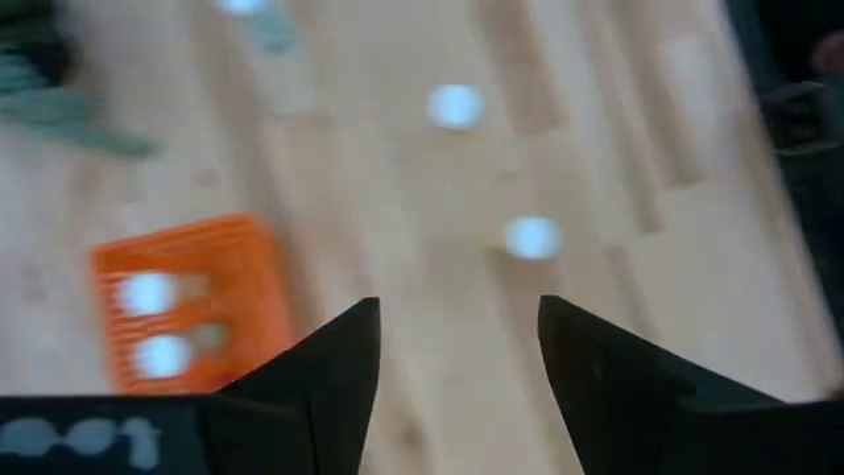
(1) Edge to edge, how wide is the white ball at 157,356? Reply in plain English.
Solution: The white ball at 157,356 is approximately 3.3 cm in width.
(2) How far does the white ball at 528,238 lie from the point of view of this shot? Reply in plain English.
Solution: The depth of the white ball at 528,238 is 26.3 cm.
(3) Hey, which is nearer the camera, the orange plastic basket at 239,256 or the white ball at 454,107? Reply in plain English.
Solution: Measured from the camera, the closer of the orange plastic basket at 239,256 and the white ball at 454,107 is the white ball.
